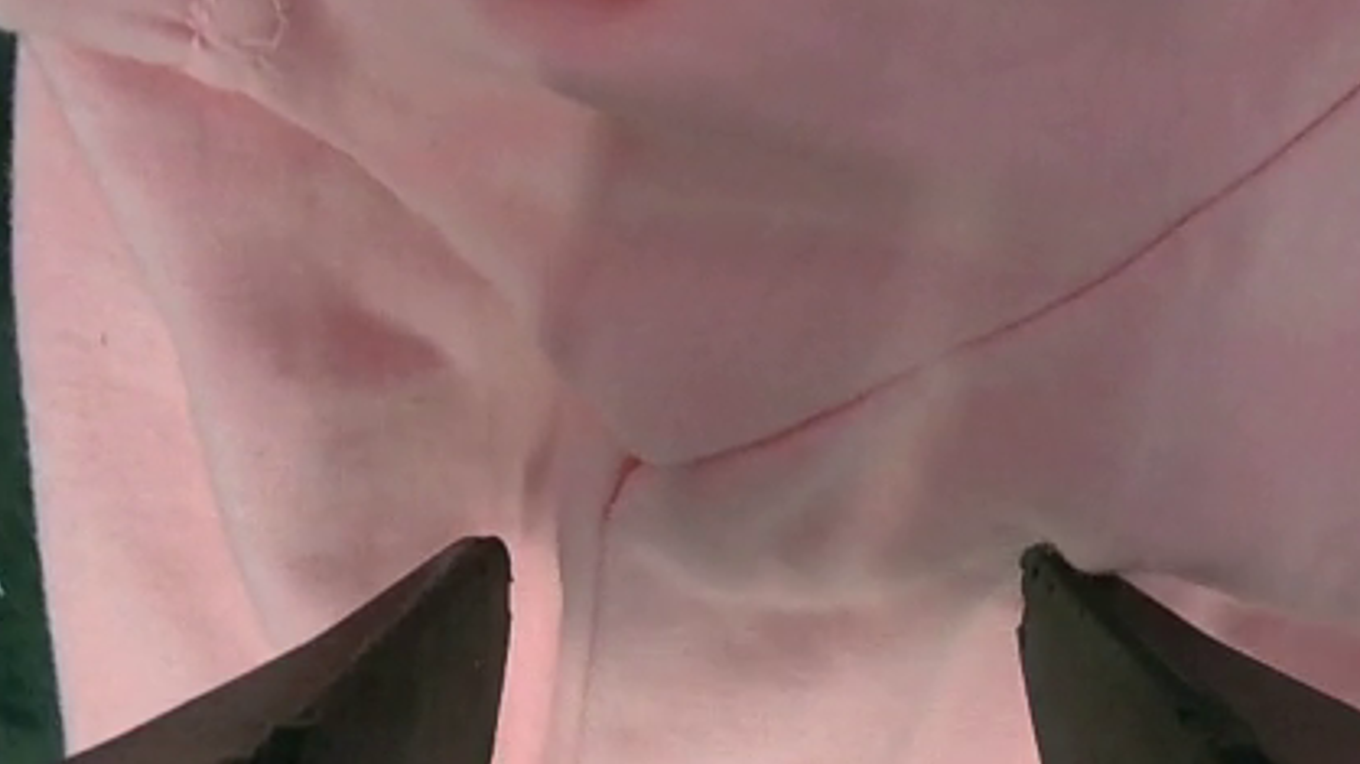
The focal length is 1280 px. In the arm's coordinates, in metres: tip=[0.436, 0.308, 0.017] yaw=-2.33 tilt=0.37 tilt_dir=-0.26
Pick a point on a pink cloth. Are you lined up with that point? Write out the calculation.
Pink cloth: pixel (769, 112)
Going straight down, the gripper lands at: (756, 563)
Gap right in the image ≈ 0.001 m
Gap up in the image ≈ 0.052 m
Image right, in the arm's axes = (cos(yaw), sin(yaw)) = (cos(-2.33), sin(-2.33)) = (-0.688, -0.725)
Image up, in the arm's axes = (-sin(yaw), cos(yaw)) = (0.725, -0.688)
Move = gap right · image right + gap up · image up = 0.001 · (-0.688, -0.725) + 0.052 · (0.725, -0.688) = (0.037, -0.037) m
Target = tip + move = (0.436, 0.308) + (0.037, -0.037) = (0.473, 0.271) m
Length of the move = √(0.037² + (-0.037)²) = 0.052 m
Lined up (within 0.02 m)? 0.052 ≥ 0.02, so no
